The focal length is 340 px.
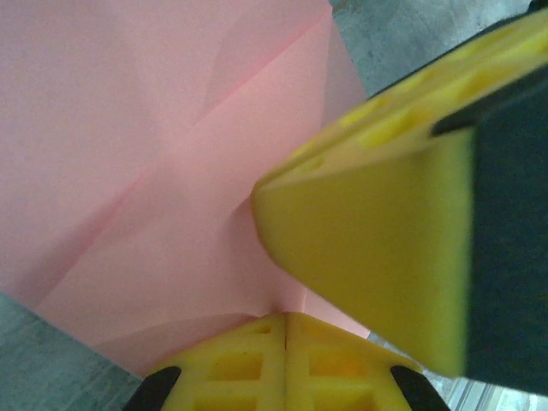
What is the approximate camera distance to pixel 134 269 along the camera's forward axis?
0.07 meters

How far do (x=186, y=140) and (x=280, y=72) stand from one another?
32 millimetres

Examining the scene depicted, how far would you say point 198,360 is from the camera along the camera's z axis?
0.07 meters

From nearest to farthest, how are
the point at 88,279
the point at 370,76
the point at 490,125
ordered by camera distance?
the point at 490,125
the point at 88,279
the point at 370,76

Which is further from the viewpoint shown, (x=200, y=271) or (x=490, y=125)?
(x=200, y=271)

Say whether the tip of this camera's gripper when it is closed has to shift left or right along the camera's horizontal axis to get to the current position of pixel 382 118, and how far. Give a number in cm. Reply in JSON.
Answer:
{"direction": "right", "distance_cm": 1.6}

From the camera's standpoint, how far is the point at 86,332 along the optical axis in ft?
0.21

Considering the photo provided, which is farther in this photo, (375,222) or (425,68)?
(425,68)

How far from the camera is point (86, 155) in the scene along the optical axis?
6.0 cm

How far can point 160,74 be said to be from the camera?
0.07 meters

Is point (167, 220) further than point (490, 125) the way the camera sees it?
Yes

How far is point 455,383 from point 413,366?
0.504 feet

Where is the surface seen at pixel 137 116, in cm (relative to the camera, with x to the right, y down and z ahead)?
(-2.7, -1.7, 6.5)

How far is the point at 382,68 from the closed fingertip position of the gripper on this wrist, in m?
0.09

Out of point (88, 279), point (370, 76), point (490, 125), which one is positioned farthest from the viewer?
point (370, 76)

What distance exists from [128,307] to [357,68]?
0.299ft

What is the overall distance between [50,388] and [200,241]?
3.8cm

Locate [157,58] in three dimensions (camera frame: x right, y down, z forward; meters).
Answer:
(-0.024, -0.029, 0.066)

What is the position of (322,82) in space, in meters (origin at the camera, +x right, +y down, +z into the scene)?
(0.012, -0.035, 0.095)

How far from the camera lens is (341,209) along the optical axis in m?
0.05

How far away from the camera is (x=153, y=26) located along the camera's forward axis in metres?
0.07

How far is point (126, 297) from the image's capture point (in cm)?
6.7

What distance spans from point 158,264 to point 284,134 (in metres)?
0.04

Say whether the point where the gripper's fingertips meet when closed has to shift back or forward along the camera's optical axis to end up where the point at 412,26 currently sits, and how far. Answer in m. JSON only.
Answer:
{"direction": "forward", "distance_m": 0.026}

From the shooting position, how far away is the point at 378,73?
110mm

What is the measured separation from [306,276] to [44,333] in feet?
0.16

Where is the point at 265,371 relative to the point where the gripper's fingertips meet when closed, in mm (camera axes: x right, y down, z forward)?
(-4, -4, -30)
